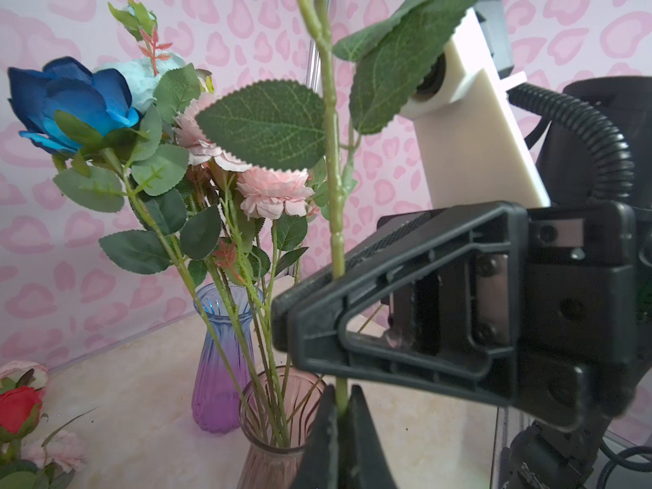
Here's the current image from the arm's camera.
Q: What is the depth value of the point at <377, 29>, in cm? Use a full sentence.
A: Along the camera's viewing axis, the point at <377, 29> is 8.5 cm out.
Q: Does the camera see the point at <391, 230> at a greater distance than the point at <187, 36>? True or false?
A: False.
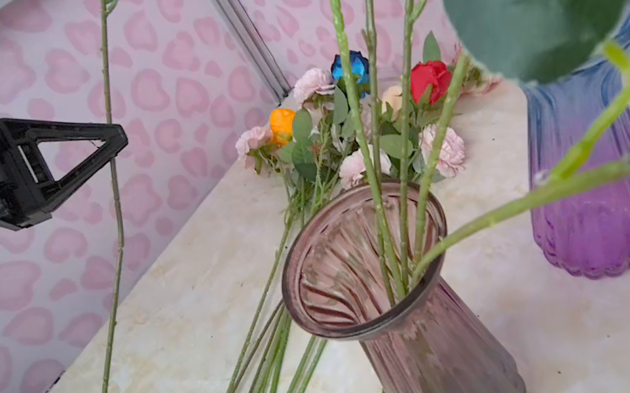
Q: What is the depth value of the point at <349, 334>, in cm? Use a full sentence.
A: Along the camera's viewing axis, the point at <349, 334> is 20.1 cm out.
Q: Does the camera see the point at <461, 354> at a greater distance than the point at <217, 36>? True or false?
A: False.
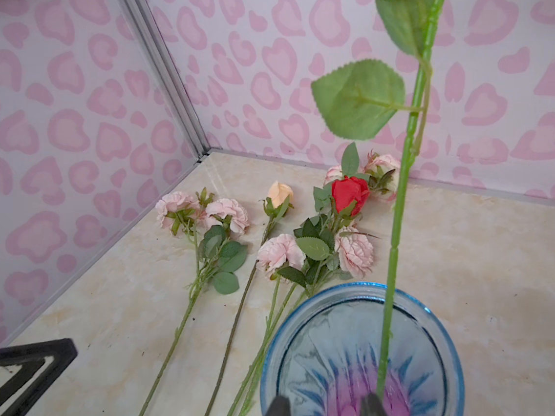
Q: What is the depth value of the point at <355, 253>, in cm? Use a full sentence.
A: Along the camera's viewing axis, the point at <355, 253> is 43.4 cm out.
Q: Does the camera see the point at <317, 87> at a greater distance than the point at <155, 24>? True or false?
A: False.
